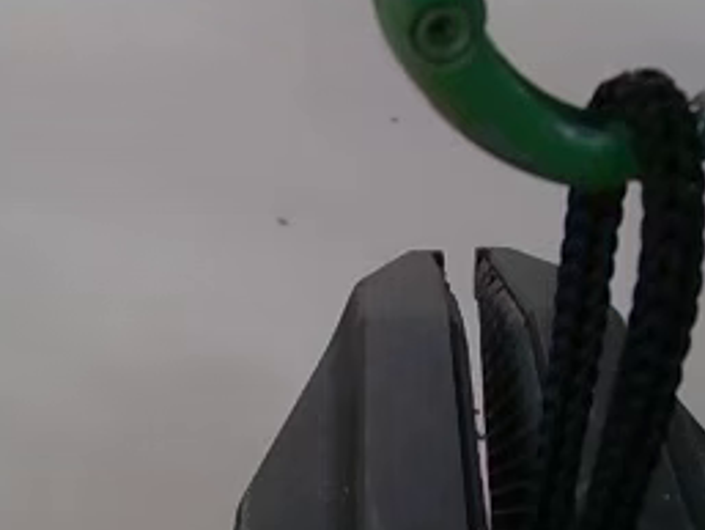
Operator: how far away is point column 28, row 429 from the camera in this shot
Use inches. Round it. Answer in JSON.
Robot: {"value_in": 5}
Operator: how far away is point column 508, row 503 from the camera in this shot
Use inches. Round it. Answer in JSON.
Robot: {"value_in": 3}
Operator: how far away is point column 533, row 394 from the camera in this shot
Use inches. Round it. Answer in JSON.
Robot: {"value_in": 3}
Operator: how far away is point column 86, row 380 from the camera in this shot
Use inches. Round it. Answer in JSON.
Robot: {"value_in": 6}
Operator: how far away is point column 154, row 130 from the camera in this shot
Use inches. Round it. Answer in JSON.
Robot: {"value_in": 7}
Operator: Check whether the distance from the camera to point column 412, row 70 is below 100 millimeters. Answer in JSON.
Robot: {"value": true}
